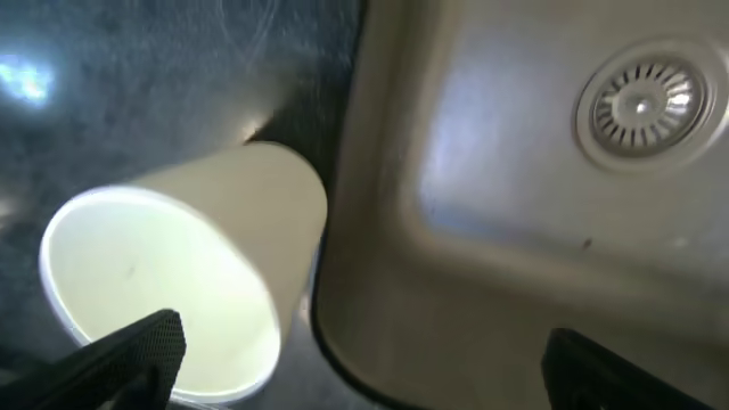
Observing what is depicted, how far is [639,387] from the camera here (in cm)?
6.8

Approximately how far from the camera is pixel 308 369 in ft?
0.868

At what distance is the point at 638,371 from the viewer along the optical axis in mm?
73

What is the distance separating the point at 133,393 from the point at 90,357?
0.58 inches

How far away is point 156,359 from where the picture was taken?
87 millimetres

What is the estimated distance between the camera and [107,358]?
7.2 cm

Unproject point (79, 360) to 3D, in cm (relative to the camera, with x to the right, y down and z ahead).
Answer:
(-5.3, 2.8, 6.9)

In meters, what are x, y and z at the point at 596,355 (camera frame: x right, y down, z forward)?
(0.050, 0.032, 0.079)

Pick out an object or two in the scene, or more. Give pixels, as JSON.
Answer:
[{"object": "steel-grey sink", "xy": [514, 228]}, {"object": "cream-white cup", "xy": [182, 273]}]

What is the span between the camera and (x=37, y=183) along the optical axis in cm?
25.7

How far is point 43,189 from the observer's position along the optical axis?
0.258 m

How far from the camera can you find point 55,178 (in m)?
0.252
